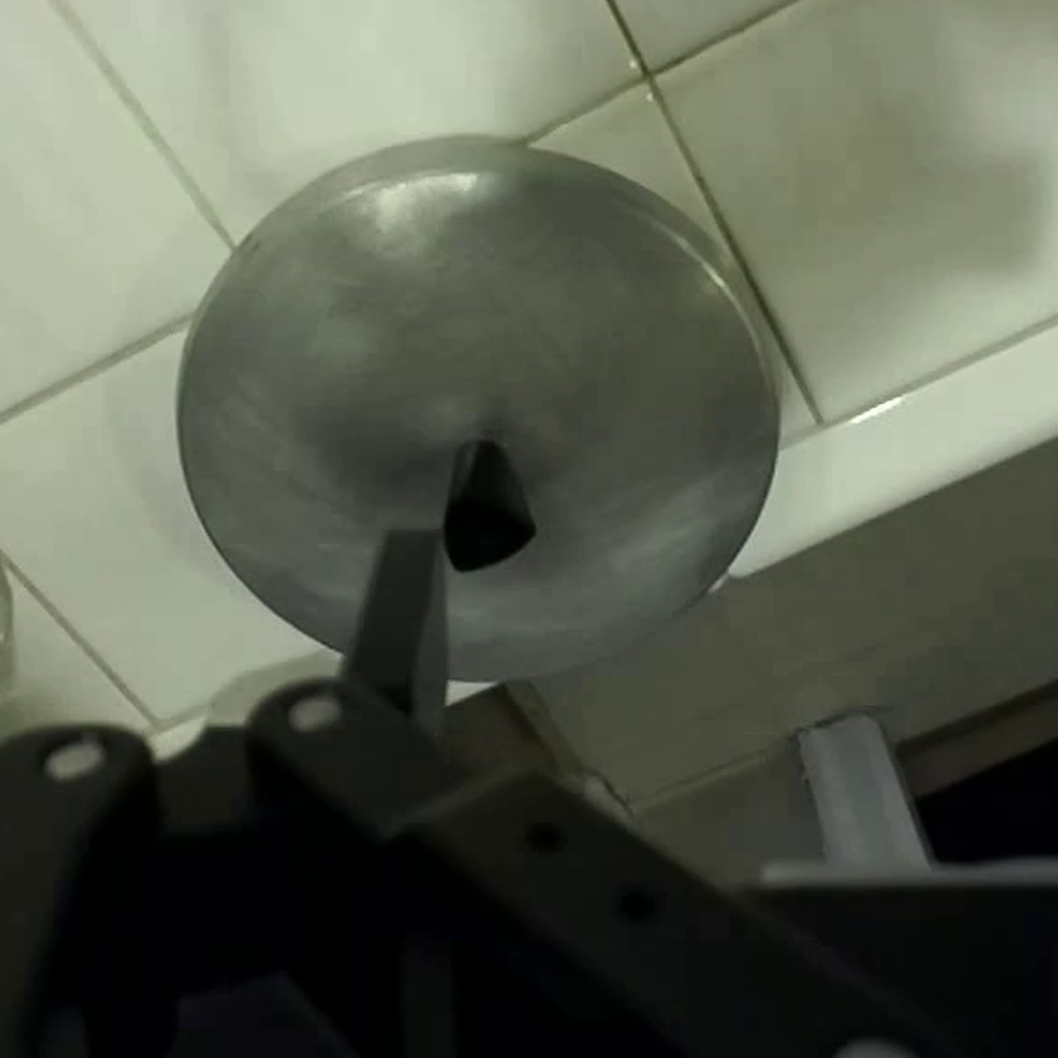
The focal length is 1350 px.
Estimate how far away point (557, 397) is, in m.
0.330
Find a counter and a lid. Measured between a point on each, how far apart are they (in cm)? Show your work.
Counter: at (994, 105), depth ≈ 32.5 cm
Lid: at (406, 340), depth ≈ 32.3 cm
Gap in the image plane ≈ 15.3 cm
Depth gap = 32.5 - 32.3 = 0.2 cm
Straight-line distance = √(gap in the image plane² + depth gap²) = √(15.3² + 0.2²) = 15.3 cm
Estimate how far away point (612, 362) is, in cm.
32.6
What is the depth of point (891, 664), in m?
1.643
